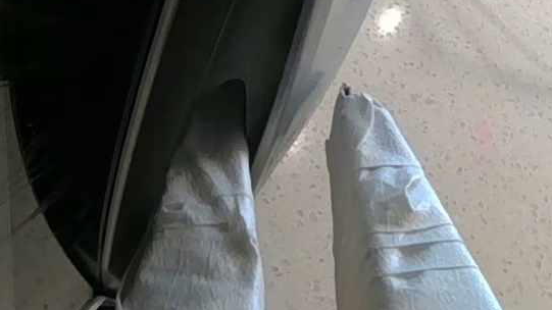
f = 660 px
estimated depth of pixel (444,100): 35.8 cm.
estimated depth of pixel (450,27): 38.2 cm.
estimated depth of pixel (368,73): 35.3 cm.
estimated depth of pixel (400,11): 37.7 cm.
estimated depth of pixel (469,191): 33.4 cm.
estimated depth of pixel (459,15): 38.8 cm.
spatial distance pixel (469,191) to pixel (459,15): 11.4 cm.
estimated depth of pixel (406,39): 36.9 cm.
